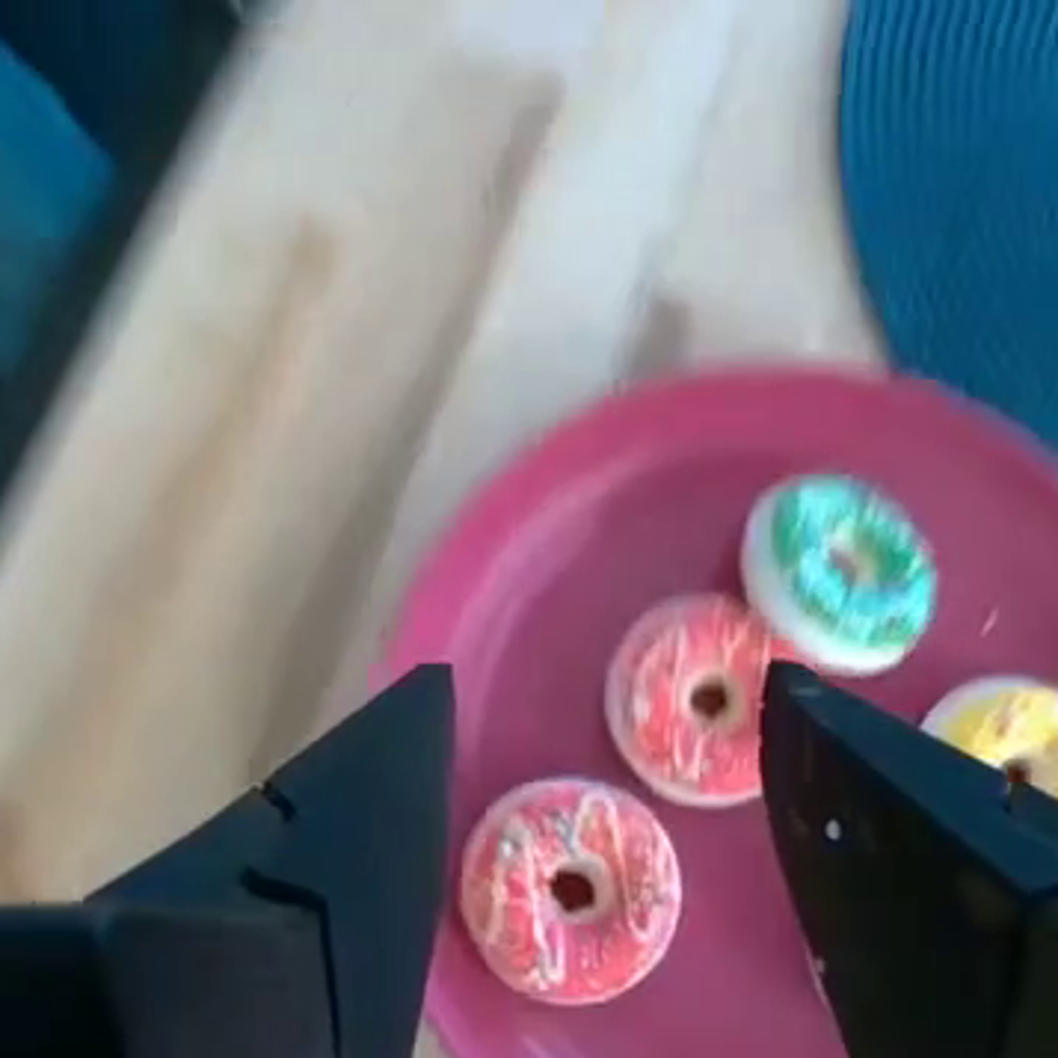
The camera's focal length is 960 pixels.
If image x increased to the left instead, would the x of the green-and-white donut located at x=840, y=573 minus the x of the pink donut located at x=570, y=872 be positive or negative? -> Negative
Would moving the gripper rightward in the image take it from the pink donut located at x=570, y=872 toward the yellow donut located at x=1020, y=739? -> Yes
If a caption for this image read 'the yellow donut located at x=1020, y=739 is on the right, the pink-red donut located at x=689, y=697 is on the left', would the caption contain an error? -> No
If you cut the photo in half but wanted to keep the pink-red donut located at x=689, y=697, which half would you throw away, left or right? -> Left
